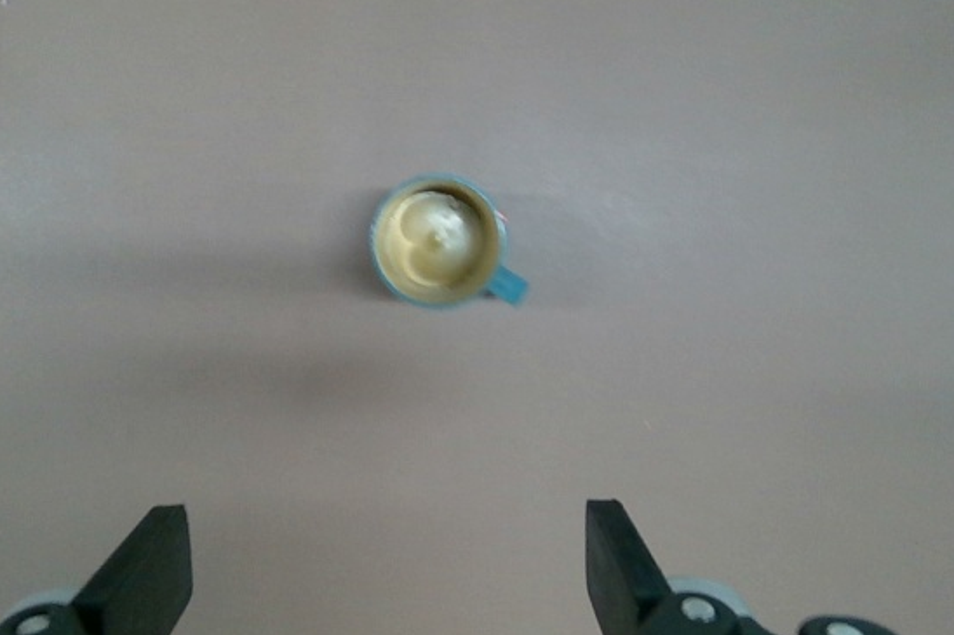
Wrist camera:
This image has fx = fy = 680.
In the left-right direction, the cup is displaced from the claw by 0.7 inches right.
The z-distance from the camera to the cup is 19.9 inches.
